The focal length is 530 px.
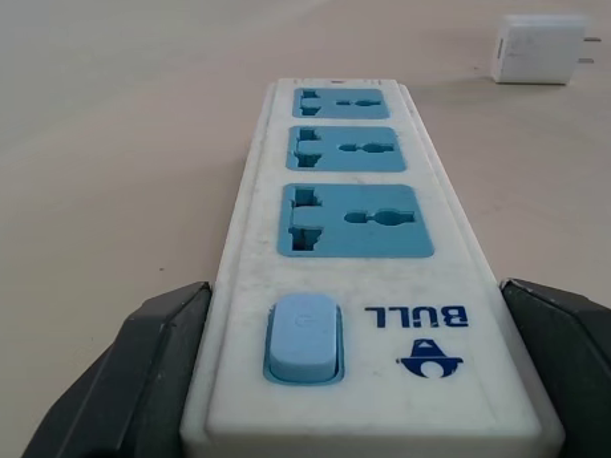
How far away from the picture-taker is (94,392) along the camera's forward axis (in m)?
0.066

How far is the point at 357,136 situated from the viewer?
0.541 ft

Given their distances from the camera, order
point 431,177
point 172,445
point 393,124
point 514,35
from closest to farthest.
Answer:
point 172,445, point 431,177, point 393,124, point 514,35

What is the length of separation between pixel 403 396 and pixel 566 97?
28.6cm

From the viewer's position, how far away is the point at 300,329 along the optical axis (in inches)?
3.28

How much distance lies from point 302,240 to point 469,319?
4.4 cm

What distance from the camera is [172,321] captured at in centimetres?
8.1

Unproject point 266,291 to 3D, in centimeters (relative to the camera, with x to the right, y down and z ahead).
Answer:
(-0.7, 1.2, 9.8)

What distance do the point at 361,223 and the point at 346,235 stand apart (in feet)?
0.043

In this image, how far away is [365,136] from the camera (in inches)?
6.49

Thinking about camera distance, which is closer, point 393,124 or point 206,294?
point 206,294

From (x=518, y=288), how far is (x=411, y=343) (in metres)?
0.025

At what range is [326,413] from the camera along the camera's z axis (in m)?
0.073

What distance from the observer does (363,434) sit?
7.2 cm

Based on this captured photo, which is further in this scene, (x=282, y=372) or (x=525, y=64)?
(x=525, y=64)

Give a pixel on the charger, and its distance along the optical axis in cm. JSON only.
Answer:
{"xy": [537, 49], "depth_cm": 30.9}

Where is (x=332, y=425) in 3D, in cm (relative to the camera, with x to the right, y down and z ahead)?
(0.4, 2.8, 7.2)

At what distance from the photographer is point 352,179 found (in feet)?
0.458
